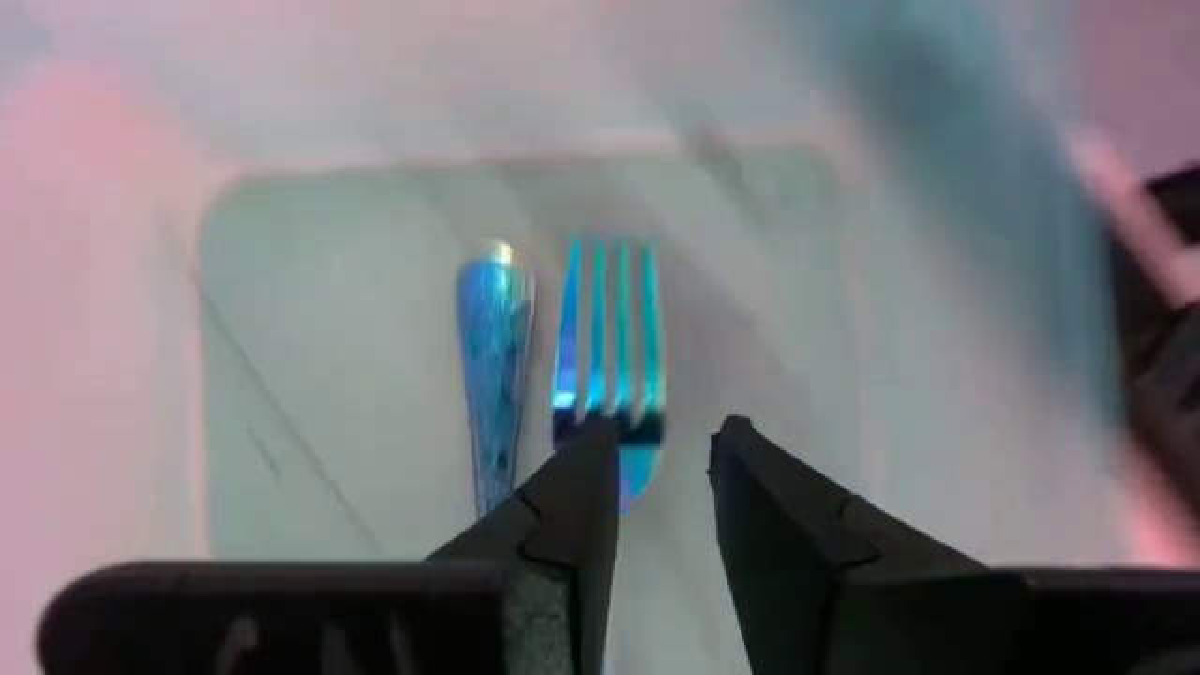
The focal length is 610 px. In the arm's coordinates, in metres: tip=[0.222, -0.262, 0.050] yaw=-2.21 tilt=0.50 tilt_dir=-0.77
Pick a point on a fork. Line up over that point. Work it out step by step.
Fork: pixel (610, 359)
Where the gripper would land: (635, 437)
Offset right in the image ≈ -0.007 m
Offset up in the image ≈ 0.019 m
Image right, in the arm's axes = (cos(yaw), sin(yaw)) = (cos(-2.21), sin(-2.21)) = (-0.597, -0.803)
Image up, in the arm's axes = (-sin(yaw), cos(yaw)) = (0.803, -0.597)
Move = offset right * image right + offset up * image up = -0.007 * (-0.597, -0.803) + 0.019 * (0.803, -0.597) = (0.019, -0.006) m
New position = tip + move = (0.222, -0.262) + (0.019, -0.006) = (0.241, -0.268) m
Length of the move = sqrt(0.019^2 + (-0.006)^2) = 0.01992 m
Already lined up (within 0.02 m)? 0.01992 < 0.02, so yes
